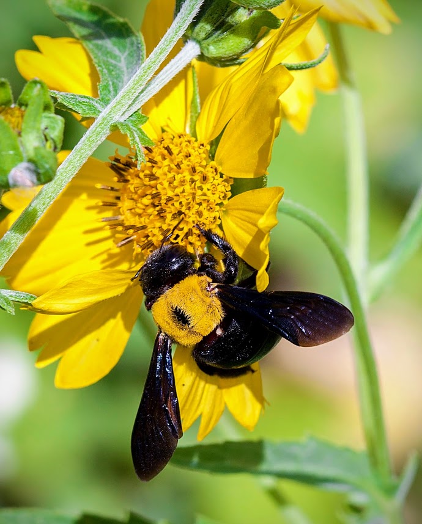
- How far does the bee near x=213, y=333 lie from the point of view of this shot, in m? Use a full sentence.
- The image puts the bee near x=213, y=333 at a depth of 0.148 m.
